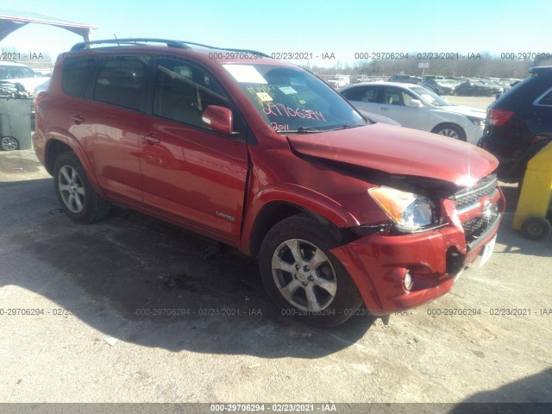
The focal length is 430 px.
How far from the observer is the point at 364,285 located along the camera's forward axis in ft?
8.66

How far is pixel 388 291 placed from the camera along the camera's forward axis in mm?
2592

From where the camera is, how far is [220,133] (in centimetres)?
326

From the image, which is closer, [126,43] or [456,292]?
[456,292]

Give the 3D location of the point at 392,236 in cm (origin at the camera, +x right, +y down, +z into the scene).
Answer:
(70, 18, 255)

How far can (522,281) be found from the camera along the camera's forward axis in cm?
389

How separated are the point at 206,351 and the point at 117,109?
2463 millimetres

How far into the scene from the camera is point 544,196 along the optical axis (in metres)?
4.71

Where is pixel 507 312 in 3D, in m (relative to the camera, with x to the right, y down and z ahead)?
(1.84, 0.84, 3.39)

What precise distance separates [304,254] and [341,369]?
778 millimetres

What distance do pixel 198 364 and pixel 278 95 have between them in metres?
2.17

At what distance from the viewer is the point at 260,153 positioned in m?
3.04

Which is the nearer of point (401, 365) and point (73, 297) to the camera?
point (401, 365)

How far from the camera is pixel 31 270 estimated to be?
376 cm

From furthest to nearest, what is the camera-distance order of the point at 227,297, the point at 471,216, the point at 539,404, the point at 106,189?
the point at 106,189 → the point at 227,297 → the point at 471,216 → the point at 539,404

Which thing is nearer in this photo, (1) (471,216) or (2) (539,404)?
(2) (539,404)

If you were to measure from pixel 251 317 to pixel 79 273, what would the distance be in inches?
64.4

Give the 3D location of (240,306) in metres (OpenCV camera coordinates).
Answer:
(-0.28, 0.77, 3.32)

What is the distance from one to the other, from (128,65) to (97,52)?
0.67 meters

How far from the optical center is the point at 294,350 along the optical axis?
2840 millimetres

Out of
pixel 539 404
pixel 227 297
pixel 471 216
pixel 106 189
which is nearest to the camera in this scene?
pixel 539 404

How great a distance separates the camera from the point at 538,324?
325cm

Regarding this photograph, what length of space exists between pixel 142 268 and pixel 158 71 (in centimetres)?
177
